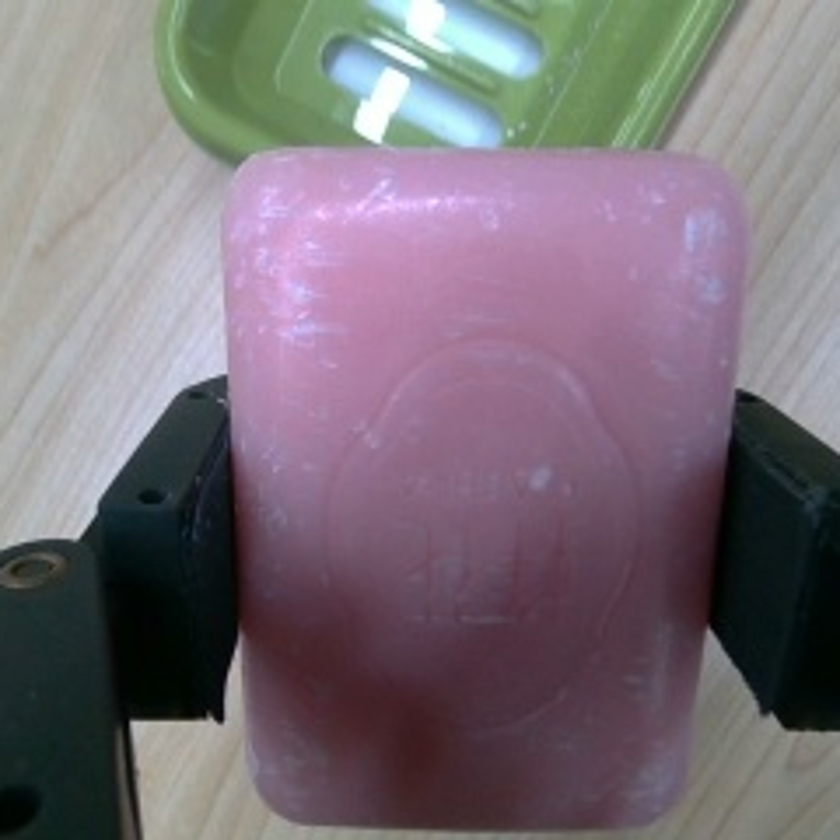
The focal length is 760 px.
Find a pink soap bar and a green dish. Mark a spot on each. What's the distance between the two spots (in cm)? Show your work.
Pink soap bar: pixel (484, 295), depth ~ 7.6 cm
Green dish: pixel (285, 71), depth ~ 16.4 cm
Difference across the image ~ 7.0 cm
Depth difference = 16.4 - 7.6 = 8.8 cm
Distance = sqrt(difference across the image**2 + depth difference**2) = sqrt(7.0**2 + 8.8**2) = 11.2 cm
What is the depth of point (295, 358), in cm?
7.8
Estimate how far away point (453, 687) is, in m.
0.09
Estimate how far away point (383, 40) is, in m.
0.16
